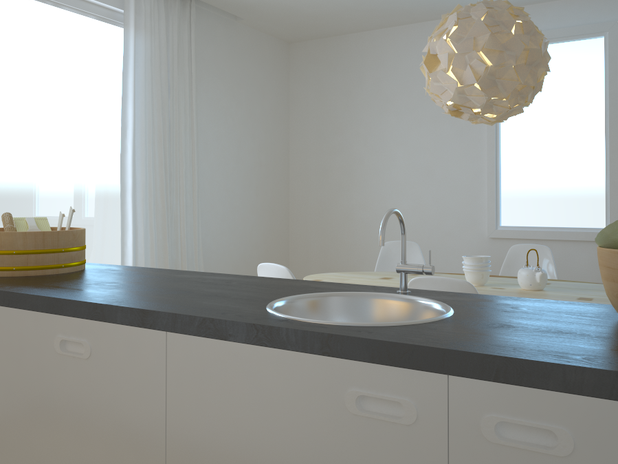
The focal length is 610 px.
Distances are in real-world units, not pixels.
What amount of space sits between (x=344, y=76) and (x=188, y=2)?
64.3 inches

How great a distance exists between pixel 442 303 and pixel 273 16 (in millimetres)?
4041

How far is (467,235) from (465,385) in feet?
13.6

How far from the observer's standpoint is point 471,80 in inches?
115

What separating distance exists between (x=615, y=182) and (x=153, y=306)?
3.98 meters

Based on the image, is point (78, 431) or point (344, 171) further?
point (344, 171)

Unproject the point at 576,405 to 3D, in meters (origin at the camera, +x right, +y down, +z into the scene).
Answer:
(0.38, 0.24, 0.89)

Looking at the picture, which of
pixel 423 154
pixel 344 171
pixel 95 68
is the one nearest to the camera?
pixel 95 68

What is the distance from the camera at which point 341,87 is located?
5497 mm

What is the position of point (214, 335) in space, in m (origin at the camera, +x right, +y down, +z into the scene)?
(-0.19, 0.20, 1.22)

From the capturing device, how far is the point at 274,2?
4.54m

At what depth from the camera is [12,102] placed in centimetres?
342

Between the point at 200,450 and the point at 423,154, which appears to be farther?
the point at 423,154

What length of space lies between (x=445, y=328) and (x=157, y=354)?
599mm

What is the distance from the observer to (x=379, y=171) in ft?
17.5

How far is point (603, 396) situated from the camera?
0.87 metres

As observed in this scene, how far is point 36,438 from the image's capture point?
1.52 metres

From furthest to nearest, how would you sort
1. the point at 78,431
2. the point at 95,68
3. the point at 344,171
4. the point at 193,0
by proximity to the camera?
the point at 344,171
the point at 193,0
the point at 95,68
the point at 78,431

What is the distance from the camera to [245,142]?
519 cm

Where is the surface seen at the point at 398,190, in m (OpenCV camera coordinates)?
(0.77, -0.36, 5.26)

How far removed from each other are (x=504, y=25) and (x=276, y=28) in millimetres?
2785

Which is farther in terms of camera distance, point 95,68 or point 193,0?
point 193,0

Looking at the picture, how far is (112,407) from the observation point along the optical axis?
1375mm
